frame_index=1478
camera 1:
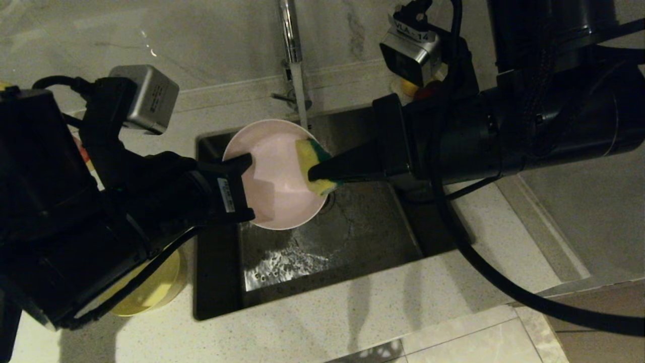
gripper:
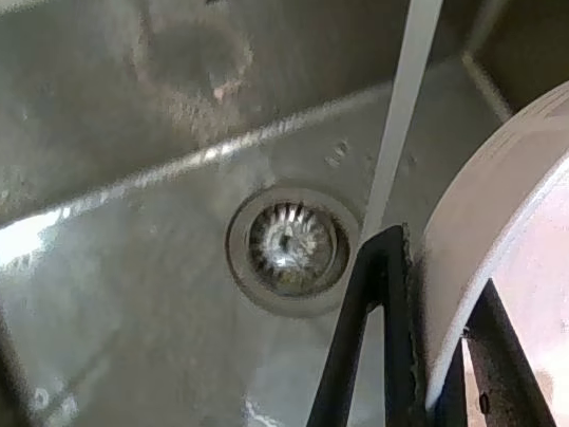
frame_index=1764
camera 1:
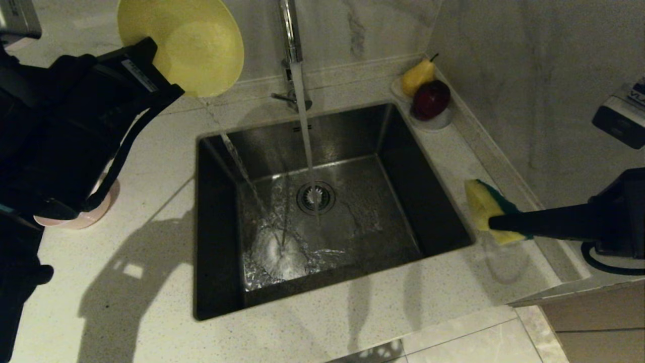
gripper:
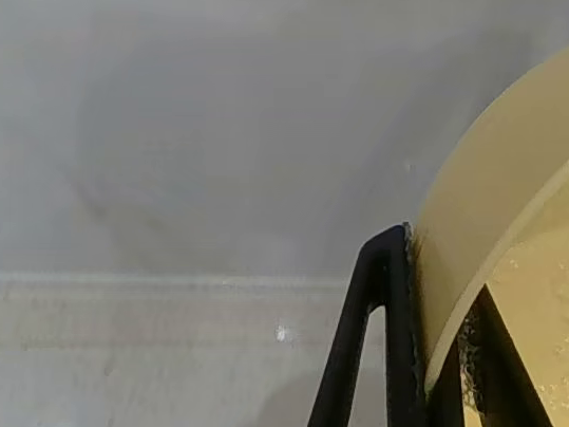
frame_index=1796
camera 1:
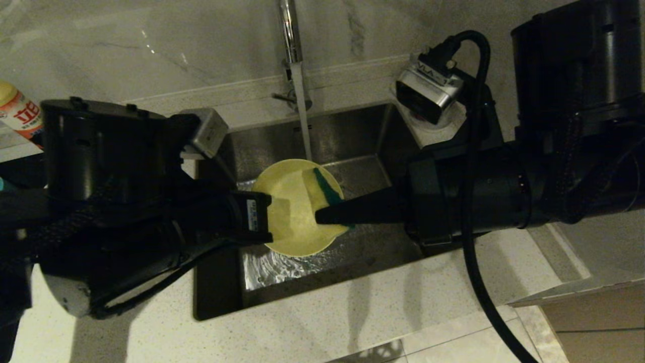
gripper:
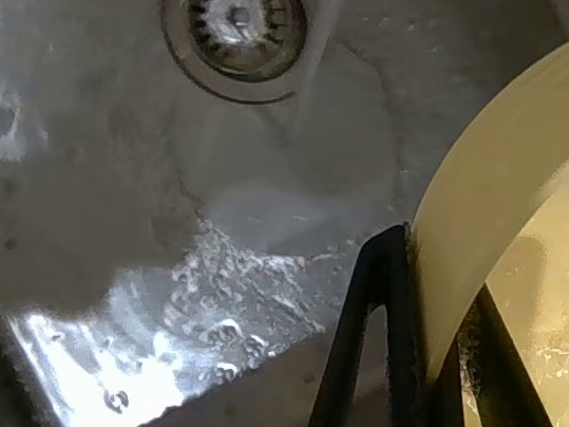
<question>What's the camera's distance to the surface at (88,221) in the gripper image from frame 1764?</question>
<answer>Approx. 45 centimetres</answer>
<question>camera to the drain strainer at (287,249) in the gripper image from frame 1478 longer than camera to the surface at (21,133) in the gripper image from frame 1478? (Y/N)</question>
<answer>Y</answer>
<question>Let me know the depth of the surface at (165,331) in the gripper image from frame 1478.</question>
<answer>Approx. 53 centimetres</answer>
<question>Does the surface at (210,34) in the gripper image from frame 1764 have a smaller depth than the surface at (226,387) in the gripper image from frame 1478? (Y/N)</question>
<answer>Y</answer>
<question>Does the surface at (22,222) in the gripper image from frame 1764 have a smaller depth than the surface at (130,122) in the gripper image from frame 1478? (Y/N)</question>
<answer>Y</answer>
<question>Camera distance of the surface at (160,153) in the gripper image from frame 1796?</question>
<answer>Approx. 47 centimetres</answer>
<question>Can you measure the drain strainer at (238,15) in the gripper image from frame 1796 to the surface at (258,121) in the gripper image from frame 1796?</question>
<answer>Approx. 8 centimetres</answer>
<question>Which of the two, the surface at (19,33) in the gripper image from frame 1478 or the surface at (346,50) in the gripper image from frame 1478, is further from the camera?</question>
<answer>The surface at (346,50) in the gripper image from frame 1478</answer>
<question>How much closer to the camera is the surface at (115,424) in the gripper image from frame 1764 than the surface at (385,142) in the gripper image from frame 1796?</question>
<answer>10 centimetres</answer>
